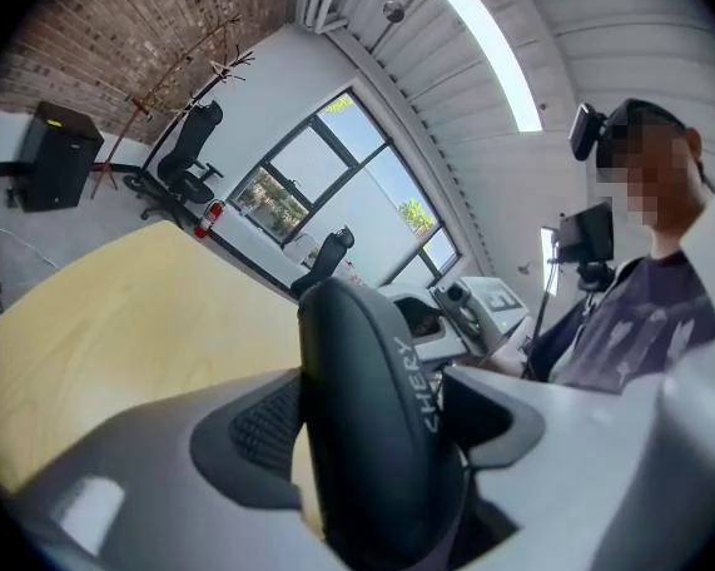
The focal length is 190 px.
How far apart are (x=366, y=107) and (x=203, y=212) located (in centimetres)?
238.3

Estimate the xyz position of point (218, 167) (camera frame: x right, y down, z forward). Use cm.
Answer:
(-154.9, -127.1, 161.8)

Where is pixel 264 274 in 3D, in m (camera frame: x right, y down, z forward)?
(-1.168, -0.127, 2.268)

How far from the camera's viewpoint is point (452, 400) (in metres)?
0.081

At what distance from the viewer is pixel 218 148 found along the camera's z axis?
152.2cm

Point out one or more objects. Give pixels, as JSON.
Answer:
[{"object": "case", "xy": [373, 433]}]

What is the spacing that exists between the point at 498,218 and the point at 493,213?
10.6 cm

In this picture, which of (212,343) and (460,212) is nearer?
(212,343)

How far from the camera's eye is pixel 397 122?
6.201ft

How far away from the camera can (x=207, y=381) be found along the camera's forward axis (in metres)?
0.217

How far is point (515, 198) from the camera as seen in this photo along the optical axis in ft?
5.598

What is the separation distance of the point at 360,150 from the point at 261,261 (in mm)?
1919

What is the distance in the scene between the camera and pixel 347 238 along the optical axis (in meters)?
1.826

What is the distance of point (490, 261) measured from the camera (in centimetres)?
331.3

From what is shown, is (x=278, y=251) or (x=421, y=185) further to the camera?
(x=421, y=185)

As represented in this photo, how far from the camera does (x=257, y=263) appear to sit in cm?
218.5

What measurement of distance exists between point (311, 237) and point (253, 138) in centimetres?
135.7

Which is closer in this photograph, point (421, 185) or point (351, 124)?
point (351, 124)
